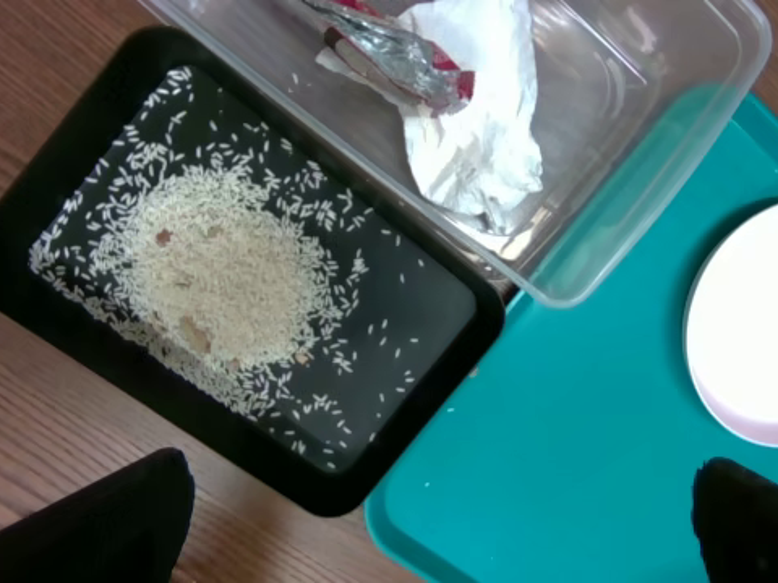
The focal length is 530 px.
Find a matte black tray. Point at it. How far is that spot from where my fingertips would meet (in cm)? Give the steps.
Where the fingertips would meet: pixel (441, 479), depth ≈ 9.5 cm
Matte black tray: pixel (161, 49), depth ≈ 31.6 cm
Forward = object depth - fingertip depth = 31.6 - 9.5 = 22.1 cm
Right of the fingertips ≈ -17.2 cm
Down from the fingertips ≈ -18.2 cm
Distance = √(forward² + right² + down²) = √(22.1² + (-17.2)² + (-18.2)²) = 33.4 cm
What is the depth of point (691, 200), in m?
0.378
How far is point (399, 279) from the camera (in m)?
0.359
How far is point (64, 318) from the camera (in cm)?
33.2
